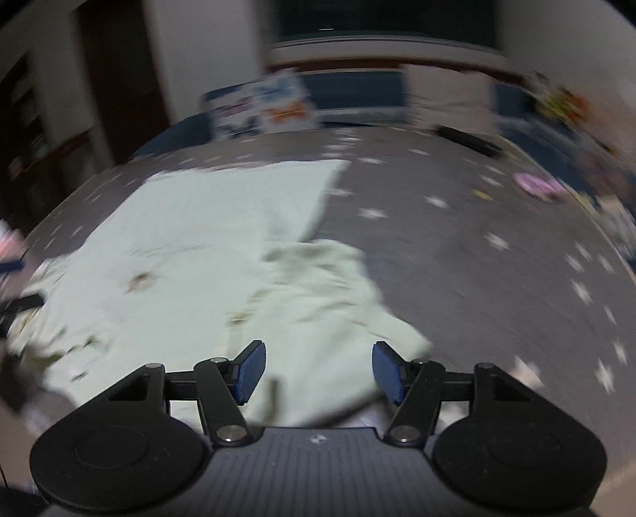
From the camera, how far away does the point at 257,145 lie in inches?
21.93

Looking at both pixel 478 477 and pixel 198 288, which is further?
pixel 198 288

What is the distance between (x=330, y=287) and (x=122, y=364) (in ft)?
0.615

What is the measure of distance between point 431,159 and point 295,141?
27.1 centimetres

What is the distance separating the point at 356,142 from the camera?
0.506 m

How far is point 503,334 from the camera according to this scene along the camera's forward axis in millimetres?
185

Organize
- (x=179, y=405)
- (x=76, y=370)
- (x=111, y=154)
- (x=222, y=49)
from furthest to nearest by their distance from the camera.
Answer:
(x=111, y=154) > (x=222, y=49) > (x=76, y=370) > (x=179, y=405)

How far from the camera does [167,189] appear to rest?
45.8 centimetres

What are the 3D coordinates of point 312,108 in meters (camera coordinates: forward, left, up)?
(1.643, 0.032, 1.044)

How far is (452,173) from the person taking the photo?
378 millimetres

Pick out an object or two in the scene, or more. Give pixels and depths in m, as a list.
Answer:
- rumpled sleeve (326, 286): 0.231 m

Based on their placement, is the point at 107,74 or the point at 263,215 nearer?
the point at 263,215

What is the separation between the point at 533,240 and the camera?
0.256 metres

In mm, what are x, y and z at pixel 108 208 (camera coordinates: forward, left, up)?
(461, 409, 130)

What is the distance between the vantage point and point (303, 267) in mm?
249

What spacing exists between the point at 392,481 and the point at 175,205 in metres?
0.452

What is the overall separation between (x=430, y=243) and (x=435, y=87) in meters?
1.687

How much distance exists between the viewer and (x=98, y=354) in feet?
0.678
